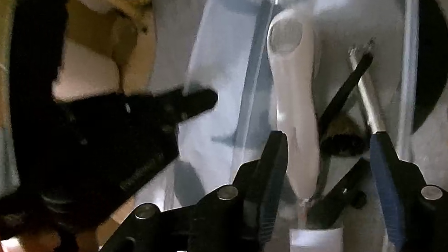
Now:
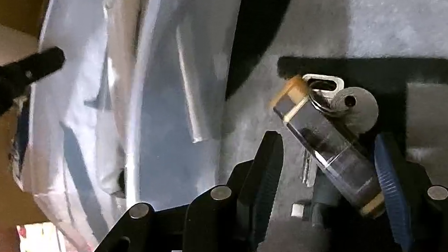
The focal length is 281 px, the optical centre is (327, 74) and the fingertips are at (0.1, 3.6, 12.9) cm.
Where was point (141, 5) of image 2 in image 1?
[314, 54]
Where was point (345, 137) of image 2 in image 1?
out of view
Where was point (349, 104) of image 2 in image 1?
out of view
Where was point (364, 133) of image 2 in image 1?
out of view
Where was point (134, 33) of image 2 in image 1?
[311, 78]
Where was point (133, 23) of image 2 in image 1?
[311, 70]
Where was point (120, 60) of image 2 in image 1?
[294, 103]
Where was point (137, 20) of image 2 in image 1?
[312, 67]
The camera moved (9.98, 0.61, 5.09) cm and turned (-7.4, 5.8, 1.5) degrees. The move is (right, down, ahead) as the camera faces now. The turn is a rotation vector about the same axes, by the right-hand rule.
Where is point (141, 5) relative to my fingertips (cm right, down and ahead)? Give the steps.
In image 1: (314, 54)
Lens distortion: too large to triangulate
Depth ≈ 16.3 cm
Right of the camera ≈ -13.3 cm
Down from the camera ≈ -4.9 cm
Offset = (right, down, depth) - fingertips = (-13.3, -4.9, 16.3) - (0.1, 3.6, 12.9) = (-13.4, -8.5, 3.4) cm
If I closed now, would that point be between the fingertips? no
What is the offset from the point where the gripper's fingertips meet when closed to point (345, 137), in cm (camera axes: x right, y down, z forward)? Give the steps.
In image 1: out of view, so can't triangulate
Depth ≈ 13.0 cm
Right of the camera = (x - centre x) · depth / focal length = (345 - 327) · 13.0 / 281 = 0.8 cm
Down from the camera = (y - centre y) · depth / focal length = (137 - 74) · 13.0 / 281 = 2.9 cm
Offset = (right, down, depth) - fingertips = (0.8, 2.9, 13.0) - (0.1, 3.6, 12.9) = (0.7, -0.7, 0.1) cm
If I closed now, would that point be between the fingertips? yes
